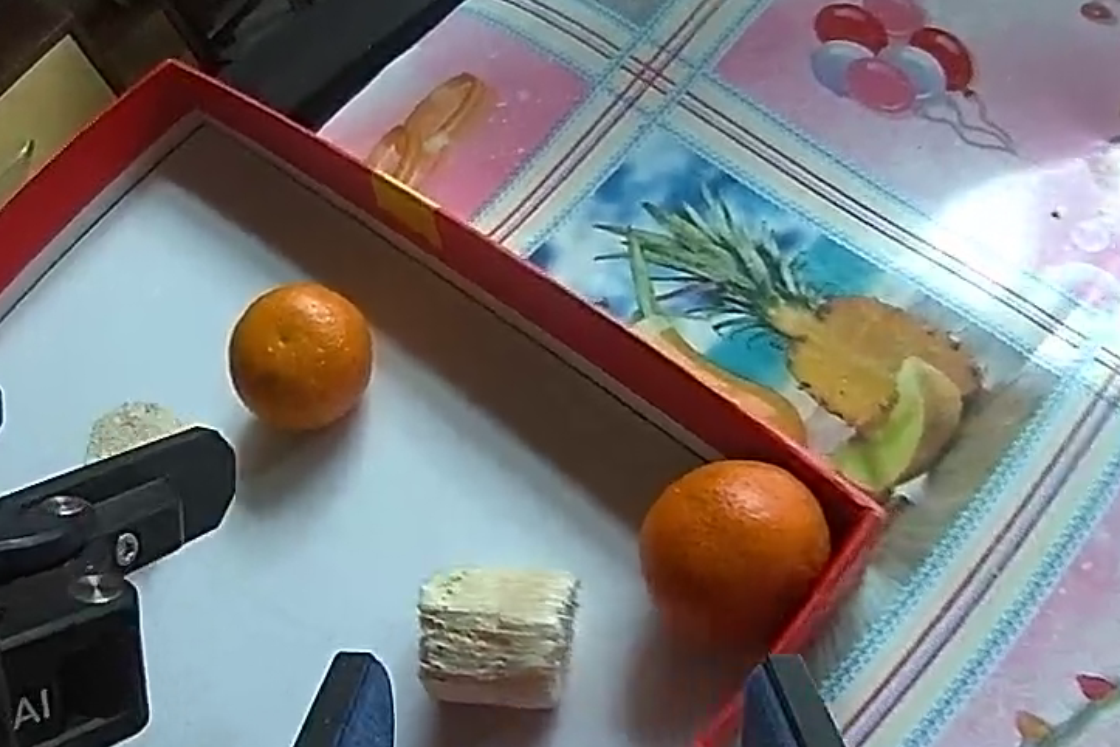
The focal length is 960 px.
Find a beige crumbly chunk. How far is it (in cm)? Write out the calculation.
Pixel: (488, 629)
Opposite edges: (420, 638), (570, 638)
Size in the image = 570 − 420 = 150 px
True size ≈ 2.8 cm
Distance = focal length × true size ÷ size in the image = 960 × 2.8 ÷ 150 = 17.9 cm
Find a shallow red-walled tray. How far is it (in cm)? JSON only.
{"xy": [524, 426], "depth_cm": 21.4}
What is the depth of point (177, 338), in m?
0.253
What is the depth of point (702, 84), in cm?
24.9
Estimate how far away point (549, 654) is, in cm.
16.3
